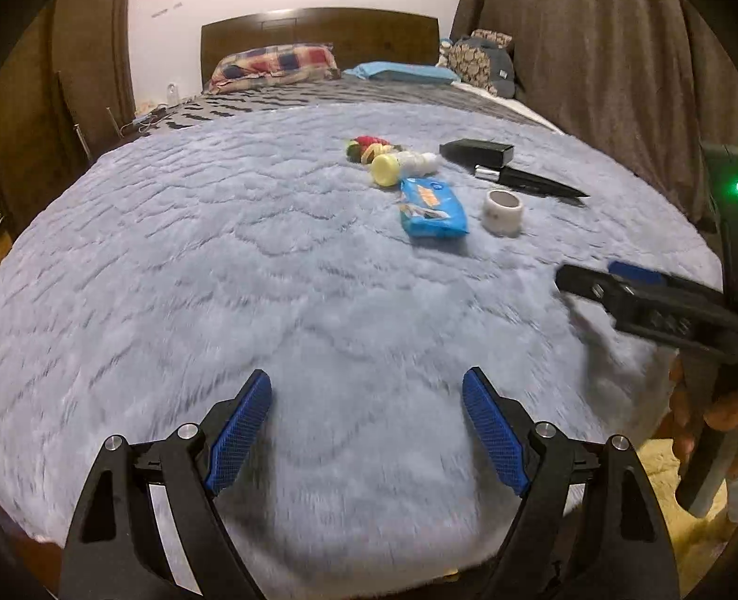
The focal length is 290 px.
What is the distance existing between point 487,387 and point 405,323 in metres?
0.060

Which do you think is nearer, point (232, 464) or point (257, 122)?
point (232, 464)

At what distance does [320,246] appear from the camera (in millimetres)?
189

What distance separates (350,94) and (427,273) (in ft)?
2.820

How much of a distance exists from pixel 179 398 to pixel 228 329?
4.6 cm

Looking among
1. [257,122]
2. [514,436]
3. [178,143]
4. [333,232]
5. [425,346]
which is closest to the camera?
[514,436]

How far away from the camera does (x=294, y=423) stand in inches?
4.41

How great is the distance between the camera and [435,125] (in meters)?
0.441

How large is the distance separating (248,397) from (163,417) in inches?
2.28

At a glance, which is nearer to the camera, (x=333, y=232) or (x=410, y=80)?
(x=333, y=232)

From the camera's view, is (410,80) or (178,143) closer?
(178,143)

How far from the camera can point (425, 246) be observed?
0.643 feet

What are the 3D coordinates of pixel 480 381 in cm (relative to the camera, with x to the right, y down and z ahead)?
(4.4, 3.2, 10.5)

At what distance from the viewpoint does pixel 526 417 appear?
7.9 cm

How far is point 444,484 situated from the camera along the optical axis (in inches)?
3.99

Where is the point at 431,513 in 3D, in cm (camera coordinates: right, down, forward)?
(2.5, 8.7, 9.3)

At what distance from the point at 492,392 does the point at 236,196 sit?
0.833ft

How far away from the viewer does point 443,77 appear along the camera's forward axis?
117.2 centimetres

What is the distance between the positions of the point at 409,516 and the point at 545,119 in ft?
4.640

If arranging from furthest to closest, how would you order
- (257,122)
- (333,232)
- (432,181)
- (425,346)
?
1. (257,122)
2. (432,181)
3. (333,232)
4. (425,346)

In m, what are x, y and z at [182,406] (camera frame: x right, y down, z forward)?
(-0.087, 0.050, 0.107)

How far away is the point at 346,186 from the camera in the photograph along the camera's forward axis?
255 millimetres

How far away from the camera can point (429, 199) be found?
0.223 m
